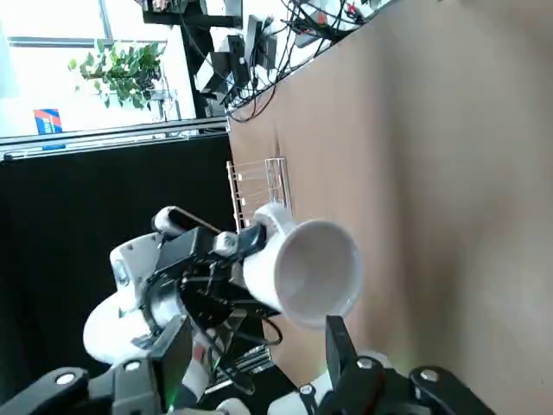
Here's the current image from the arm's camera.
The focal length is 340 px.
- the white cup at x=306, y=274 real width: 10.0 cm
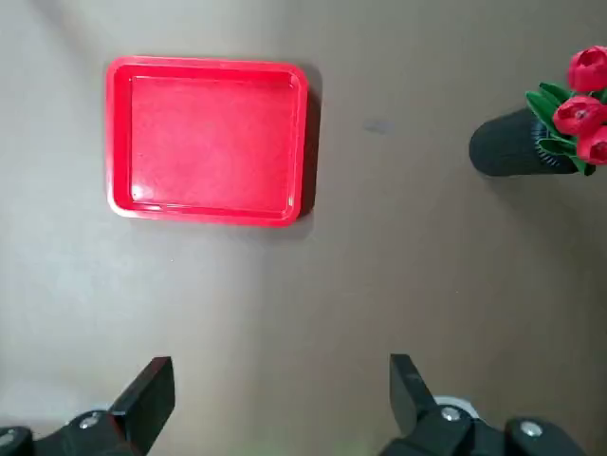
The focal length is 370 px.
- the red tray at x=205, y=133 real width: 32.6 cm
